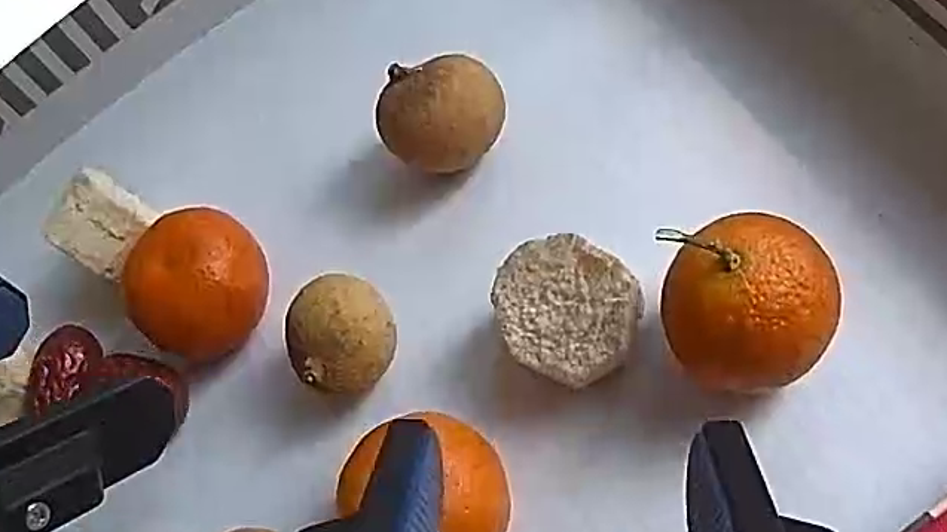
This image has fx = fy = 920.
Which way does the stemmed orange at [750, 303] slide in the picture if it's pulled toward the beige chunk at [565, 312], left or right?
Left.
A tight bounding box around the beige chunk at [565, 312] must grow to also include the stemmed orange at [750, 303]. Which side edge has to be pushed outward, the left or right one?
Right.
